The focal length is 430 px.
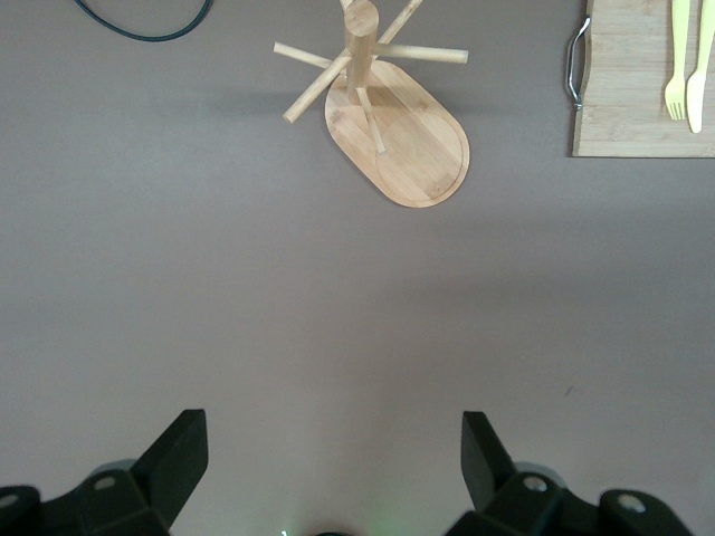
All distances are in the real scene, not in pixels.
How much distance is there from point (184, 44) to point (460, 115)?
14.88 inches

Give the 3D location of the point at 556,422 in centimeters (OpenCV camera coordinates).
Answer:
(31.5, 24.1, 69.2)

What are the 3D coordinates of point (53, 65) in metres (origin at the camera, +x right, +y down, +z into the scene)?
(-0.403, -0.271, 0.562)

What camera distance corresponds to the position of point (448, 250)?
0.629 meters

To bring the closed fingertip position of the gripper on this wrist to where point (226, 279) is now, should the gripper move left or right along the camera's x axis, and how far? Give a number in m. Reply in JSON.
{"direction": "left", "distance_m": 0.185}

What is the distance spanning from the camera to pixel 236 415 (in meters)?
0.672

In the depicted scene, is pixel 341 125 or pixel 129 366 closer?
pixel 341 125

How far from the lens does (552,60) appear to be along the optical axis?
0.581m

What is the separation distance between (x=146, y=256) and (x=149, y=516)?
597 millimetres

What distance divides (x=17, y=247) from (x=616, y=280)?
87.3cm

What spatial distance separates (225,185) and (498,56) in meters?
0.411

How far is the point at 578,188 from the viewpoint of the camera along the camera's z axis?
61.7 centimetres

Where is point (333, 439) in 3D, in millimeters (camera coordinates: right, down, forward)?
(-44, 264, 685)

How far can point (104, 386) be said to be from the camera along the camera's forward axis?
65.5 centimetres

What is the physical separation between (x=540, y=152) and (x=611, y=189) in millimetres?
120

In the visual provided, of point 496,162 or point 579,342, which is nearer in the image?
point 496,162

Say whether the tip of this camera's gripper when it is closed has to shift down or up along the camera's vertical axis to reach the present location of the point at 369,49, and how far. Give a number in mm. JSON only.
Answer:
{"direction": "up", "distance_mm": 238}

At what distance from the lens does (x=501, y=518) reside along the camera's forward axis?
8.8 cm

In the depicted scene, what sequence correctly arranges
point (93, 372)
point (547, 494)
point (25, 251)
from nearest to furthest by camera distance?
point (547, 494)
point (25, 251)
point (93, 372)

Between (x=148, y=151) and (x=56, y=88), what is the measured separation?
13.8cm

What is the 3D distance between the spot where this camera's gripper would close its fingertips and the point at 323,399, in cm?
52.6

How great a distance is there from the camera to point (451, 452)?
69.7cm

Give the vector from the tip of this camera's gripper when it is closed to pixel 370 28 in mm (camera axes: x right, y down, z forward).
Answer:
(17, -233, 136)

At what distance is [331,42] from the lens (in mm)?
568

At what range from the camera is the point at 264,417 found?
67.4 cm

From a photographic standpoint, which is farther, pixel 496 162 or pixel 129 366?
pixel 129 366

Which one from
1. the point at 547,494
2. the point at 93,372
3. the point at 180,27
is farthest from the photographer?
the point at 93,372
